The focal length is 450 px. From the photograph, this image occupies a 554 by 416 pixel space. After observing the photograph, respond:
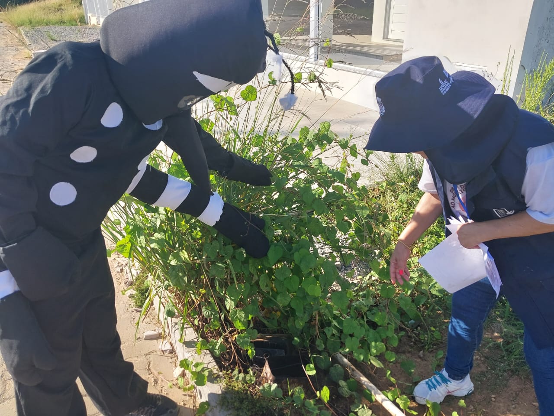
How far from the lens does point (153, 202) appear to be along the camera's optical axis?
5.35 feet

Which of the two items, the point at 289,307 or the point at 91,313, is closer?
the point at 91,313

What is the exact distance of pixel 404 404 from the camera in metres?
1.68

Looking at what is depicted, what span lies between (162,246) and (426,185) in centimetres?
103

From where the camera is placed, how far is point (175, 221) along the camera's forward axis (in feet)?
6.34

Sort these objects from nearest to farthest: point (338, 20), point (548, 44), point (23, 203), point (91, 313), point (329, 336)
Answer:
1. point (23, 203)
2. point (91, 313)
3. point (329, 336)
4. point (338, 20)
5. point (548, 44)

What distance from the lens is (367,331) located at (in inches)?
73.3

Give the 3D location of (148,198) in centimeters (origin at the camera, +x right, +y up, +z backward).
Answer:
(-46, 3, -160)

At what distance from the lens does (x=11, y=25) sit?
2824 mm

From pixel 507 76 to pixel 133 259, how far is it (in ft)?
11.4

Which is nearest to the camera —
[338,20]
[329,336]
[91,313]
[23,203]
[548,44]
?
[23,203]

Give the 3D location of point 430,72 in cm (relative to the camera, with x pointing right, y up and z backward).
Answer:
(43, 37, -125)

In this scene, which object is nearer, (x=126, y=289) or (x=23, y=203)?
(x=23, y=203)

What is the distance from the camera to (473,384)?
1.91 m

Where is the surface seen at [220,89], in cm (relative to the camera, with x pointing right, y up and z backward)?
(-17, 36, -136)

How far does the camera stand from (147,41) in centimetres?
122

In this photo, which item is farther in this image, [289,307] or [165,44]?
[289,307]

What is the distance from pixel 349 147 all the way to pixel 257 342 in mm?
991

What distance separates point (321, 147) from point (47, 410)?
4.90 feet

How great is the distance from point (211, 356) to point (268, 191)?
2.56 ft

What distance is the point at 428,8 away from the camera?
4.59 meters

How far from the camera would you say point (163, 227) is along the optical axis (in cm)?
196

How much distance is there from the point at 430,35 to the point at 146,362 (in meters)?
4.16
